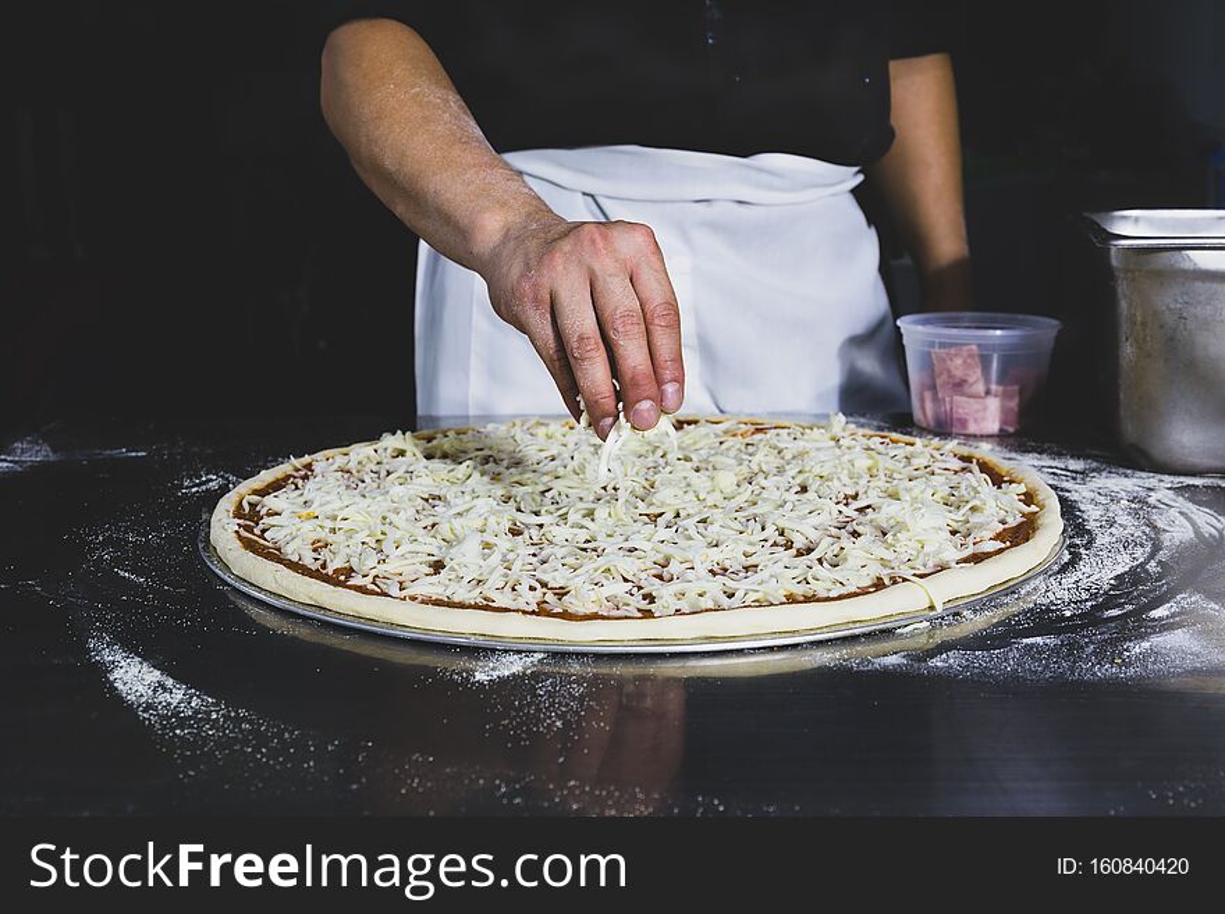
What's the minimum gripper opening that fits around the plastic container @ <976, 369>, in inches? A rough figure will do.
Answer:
4 inches
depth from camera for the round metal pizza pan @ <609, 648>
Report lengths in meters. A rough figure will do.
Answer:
1.05 meters
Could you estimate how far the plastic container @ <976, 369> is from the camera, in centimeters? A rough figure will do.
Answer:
149 centimeters
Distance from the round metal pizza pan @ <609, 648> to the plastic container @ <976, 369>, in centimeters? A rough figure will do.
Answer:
54 centimeters
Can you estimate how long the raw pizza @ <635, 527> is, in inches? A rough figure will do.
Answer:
20 inches
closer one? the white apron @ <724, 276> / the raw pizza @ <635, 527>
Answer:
the raw pizza
